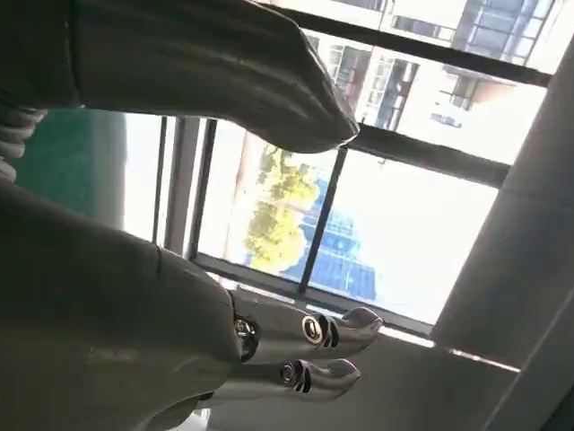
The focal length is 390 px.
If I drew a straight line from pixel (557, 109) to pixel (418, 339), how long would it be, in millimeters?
1793 mm

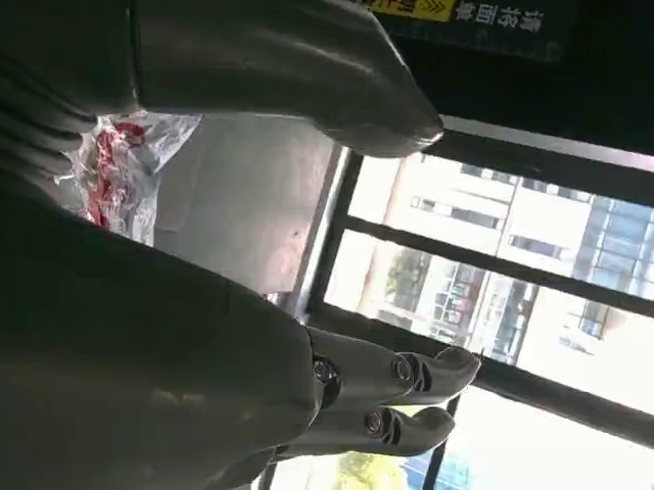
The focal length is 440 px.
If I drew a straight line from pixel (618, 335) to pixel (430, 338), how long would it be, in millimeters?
1032 mm

